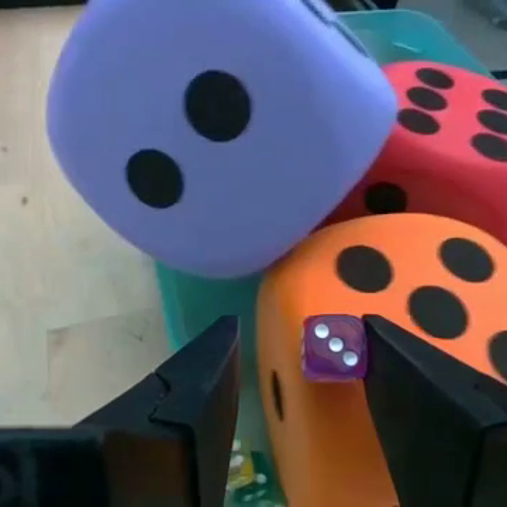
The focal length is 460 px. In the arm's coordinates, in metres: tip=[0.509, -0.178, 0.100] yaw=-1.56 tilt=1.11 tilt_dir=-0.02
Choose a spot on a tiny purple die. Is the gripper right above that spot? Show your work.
Tiny purple die: at (334, 344)
Spot straight below the gripper: (288, 376)
Gap right in the picture ≈ 0.006 m
Gap up in the picture ≈ -0.006 m, after correcting for the viewing angle (in raw pixels, the point is above the landing spot)
Picture right, in the arm's axes = (cos(yaw), sin(yaw)) = (cos(-1.56), sin(-1.56)) = (0.011, -1.000)
Picture up, in the arm's axes = (-sin(yaw), cos(yaw)) = (1.000, 0.011)
Move = gap right × picture right + gap up × picture up = 0.006 × (0.011, -1.000) + (-0.006) × (1.000, 0.011) = (-0.006, -0.006) m
Goal = tip + move = (0.509, -0.178) + (-0.006, -0.006) = (0.503, -0.184) m
Distance to move = √((-0.006)² + (-0.006)²) = 0.008 m
Lined up (within 0.02 m)? 0.008 < 0.02, so yes
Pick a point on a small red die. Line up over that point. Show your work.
Small red die: at (464, 164)
Spot straight below the gripper: (288, 376)
Gap right in the picture ≈ 0.063 m
Gap up in the picture ≈ 0.075 m
Picture right, in the arm's axes = (cos(yaw), sin(yaw)) = (cos(-1.56), sin(-1.56)) = (0.011, -1.000)
Picture up, in the arm's axes = (-sin(yaw), cos(yaw)) = (1.000, 0.011)
Move = gap right × picture right + gap up × picture up = 0.063 × (0.011, -1.000) + 0.075 × (1.000, 0.011) = (0.076, -0.062) m
Goal = tip + move = (0.509, -0.178) + (0.076, -0.062) = (0.585, -0.240) m
Distance to move = √(0.076² + (-0.062)²) = 0.098 m
Lined up to begin with (within 0.02 m)? 0.098 ≥ 0.02, so no
